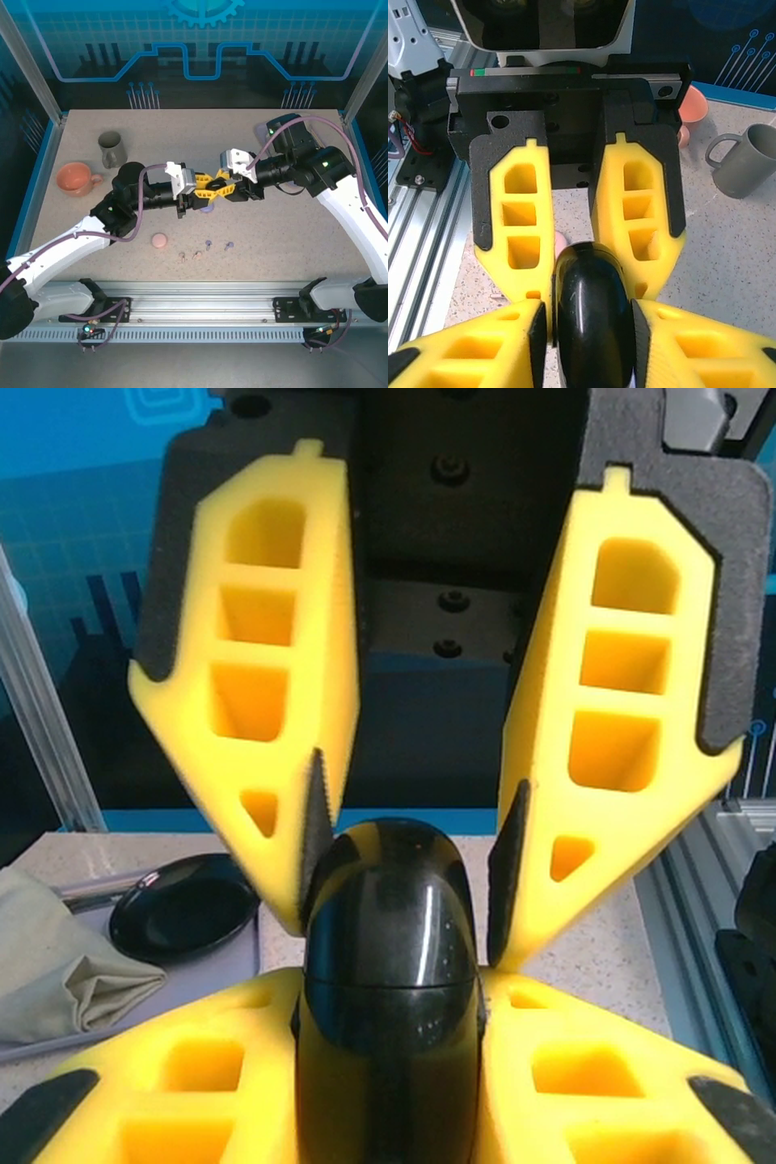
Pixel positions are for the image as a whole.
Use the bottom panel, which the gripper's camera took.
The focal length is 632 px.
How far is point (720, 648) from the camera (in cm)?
7.9
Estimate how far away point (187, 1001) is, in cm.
52.4
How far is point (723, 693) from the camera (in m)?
0.078
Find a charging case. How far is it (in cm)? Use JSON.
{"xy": [390, 986], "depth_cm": 6.2}
